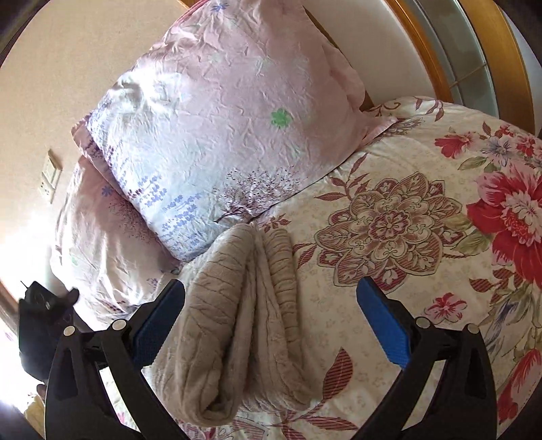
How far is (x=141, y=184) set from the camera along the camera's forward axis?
0.281 m

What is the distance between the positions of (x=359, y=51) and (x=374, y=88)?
3.17 inches

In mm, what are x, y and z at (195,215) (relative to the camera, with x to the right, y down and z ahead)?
(-112, -6, 296)

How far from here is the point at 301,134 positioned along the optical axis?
23.6 centimetres

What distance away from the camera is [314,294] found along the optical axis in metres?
0.171

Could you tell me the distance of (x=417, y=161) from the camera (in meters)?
0.188

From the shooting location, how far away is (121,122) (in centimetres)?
24.8

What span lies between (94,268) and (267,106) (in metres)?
0.454

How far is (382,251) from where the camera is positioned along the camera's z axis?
0.158m

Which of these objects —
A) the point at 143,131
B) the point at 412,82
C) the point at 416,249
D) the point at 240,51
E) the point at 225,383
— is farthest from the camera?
the point at 412,82

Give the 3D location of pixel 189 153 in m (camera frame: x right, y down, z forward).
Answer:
(-0.104, -0.084, 0.242)

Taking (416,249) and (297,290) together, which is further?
(297,290)

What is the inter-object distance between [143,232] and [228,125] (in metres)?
0.266

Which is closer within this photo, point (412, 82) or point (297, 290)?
point (297, 290)

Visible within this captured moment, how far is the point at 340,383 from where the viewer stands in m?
0.099

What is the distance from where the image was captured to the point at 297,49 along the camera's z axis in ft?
0.627

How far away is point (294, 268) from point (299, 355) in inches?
3.60

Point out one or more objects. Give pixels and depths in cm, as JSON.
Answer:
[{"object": "sweater", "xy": [244, 322], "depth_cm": 14.8}]
